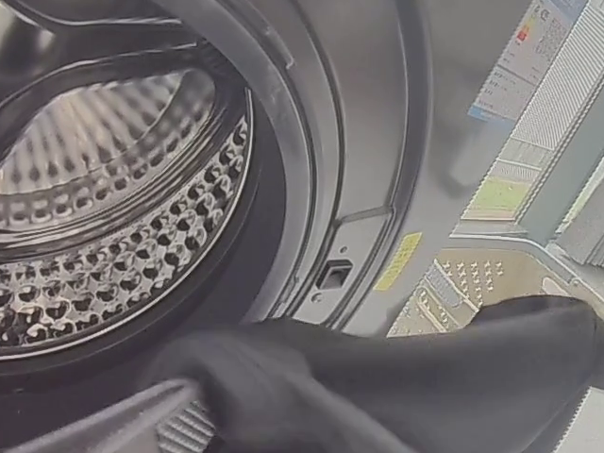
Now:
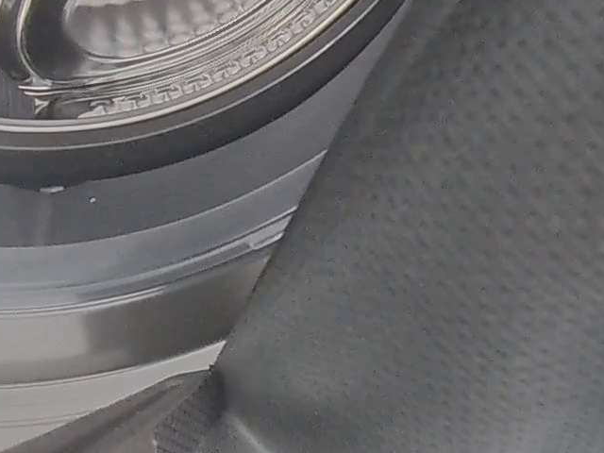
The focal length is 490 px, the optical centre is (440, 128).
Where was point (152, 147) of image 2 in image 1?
[47, 374]
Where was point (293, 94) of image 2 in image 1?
[132, 347]
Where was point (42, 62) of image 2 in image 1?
out of view
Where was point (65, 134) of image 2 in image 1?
out of view
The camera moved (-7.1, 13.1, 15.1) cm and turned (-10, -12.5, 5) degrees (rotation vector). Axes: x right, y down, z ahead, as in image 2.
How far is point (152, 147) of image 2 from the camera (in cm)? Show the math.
Same point in image 1: (47, 374)
Lens distortion: too large to triangulate
Estimated depth ≈ 19.0 cm
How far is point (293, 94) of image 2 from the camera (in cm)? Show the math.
Same point in image 1: (132, 347)
Lens distortion: too large to triangulate
Estimated depth ≈ 21.4 cm
